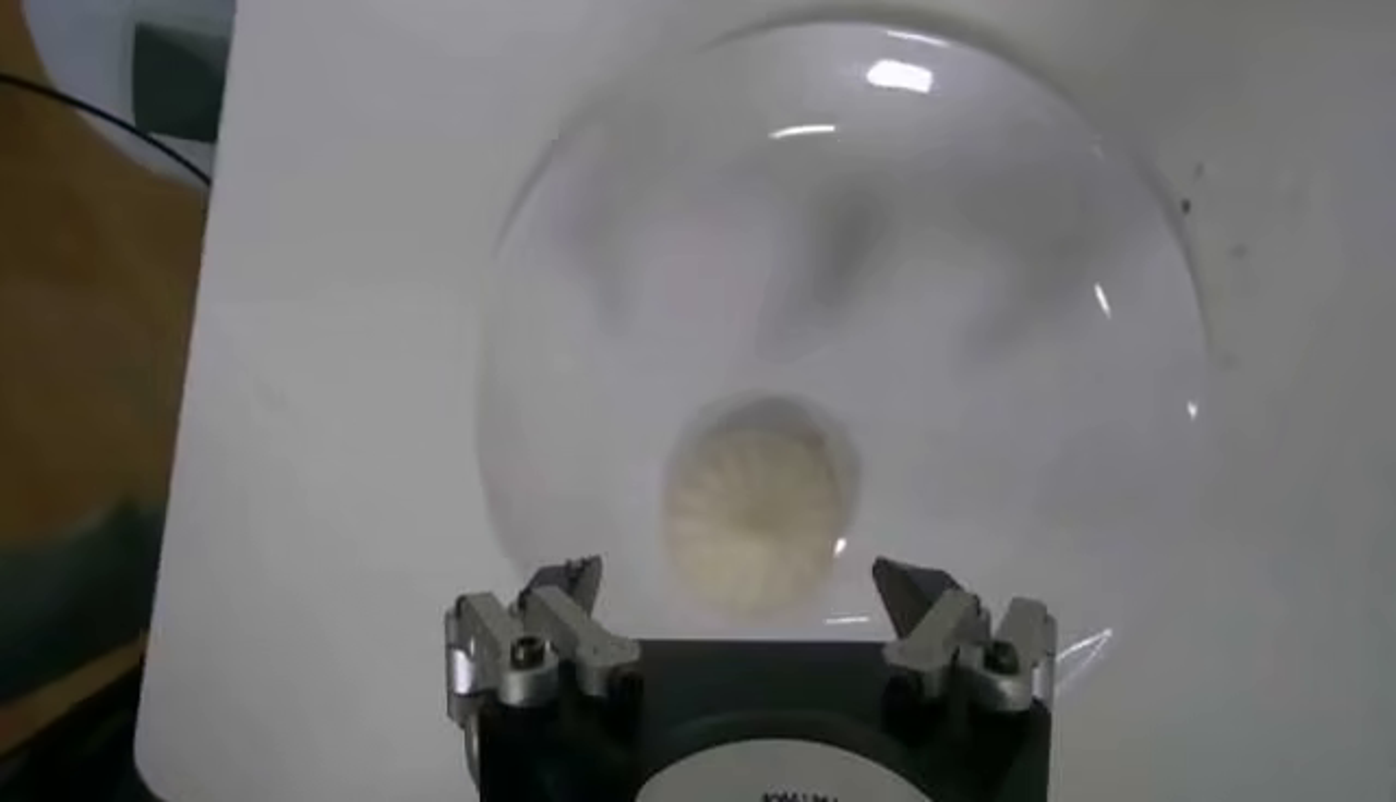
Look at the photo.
From the image, the width of the bun at column 753, row 513 is estimated at 8.3 cm.
The estimated distance from the bun at column 753, row 513 to the plate at column 960, row 327 is 12.5 cm.
